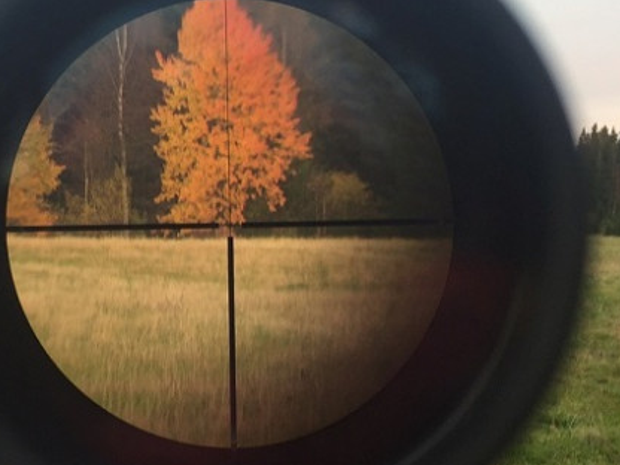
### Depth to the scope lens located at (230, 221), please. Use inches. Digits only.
3.9

